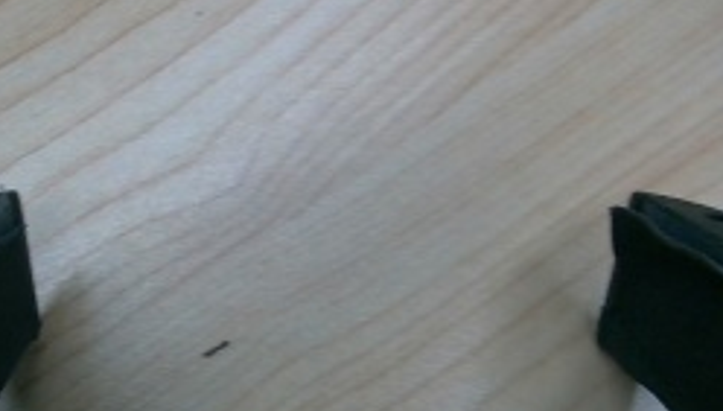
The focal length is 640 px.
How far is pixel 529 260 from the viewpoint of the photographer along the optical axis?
0.106 meters

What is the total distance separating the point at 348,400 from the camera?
0.092 m

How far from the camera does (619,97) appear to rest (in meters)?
0.123

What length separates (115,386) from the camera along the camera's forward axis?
0.089 metres

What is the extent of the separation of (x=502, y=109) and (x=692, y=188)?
3.4cm

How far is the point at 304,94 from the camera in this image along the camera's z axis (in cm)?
11.5

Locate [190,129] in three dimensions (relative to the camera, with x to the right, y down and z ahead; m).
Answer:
(-0.030, -0.013, 0.109)

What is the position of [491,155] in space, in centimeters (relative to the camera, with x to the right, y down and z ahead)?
(2.2, -0.8, 11.4)

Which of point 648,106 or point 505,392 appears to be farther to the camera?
point 648,106

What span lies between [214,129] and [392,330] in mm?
46

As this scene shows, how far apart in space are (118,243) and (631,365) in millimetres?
79

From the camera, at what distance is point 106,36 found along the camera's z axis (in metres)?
0.116

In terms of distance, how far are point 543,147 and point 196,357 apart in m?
0.069

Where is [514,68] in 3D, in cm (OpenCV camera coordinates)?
(2.8, -2.5, 12.3)

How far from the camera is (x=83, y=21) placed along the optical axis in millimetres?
117

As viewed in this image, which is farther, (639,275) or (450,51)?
(450,51)

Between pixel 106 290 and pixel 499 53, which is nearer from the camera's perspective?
pixel 106 290

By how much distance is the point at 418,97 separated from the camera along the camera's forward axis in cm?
11.8

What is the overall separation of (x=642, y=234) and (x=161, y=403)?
0.069m

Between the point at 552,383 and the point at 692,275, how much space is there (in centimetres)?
2.9

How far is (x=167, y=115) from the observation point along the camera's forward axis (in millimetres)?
110
